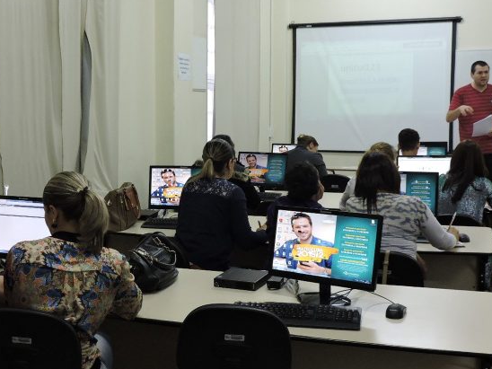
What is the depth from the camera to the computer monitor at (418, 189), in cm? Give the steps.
Opposite edges: (435, 172), (435, 214)
Physical span across the view: about 27.7 cm
Apparent span = 214 - 172 = 42 px
Focal length: about 650 px
Distance = focal length * physical span / apparent span = 650 * 27.7 / 42 = 428.7 cm
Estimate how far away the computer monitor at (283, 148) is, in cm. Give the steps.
Opposite edges: (271, 146), (296, 146)
Physical span across the view: about 28.5 cm
Apparent span = 296 - 271 = 25 px
Distance = focal length * physical span / apparent span = 650 * 28.5 / 25 = 741.0 cm
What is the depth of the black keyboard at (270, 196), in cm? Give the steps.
Opposite edges: (258, 194), (282, 195)
Physical span across the view: about 21.5 cm
Apparent span = sqrt((282 - 258)^2 + (195 - 194)^2) = 24 px
Distance = focal length * physical span / apparent span = 650 * 21.5 / 24 = 582.3 cm
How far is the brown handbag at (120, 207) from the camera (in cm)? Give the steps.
Opposite edges: (124, 182), (124, 230)
Physical span across the view: about 32.4 cm
Apparent span = 230 - 182 = 48 px
Distance = focal length * physical span / apparent span = 650 * 32.4 / 48 = 438.8 cm
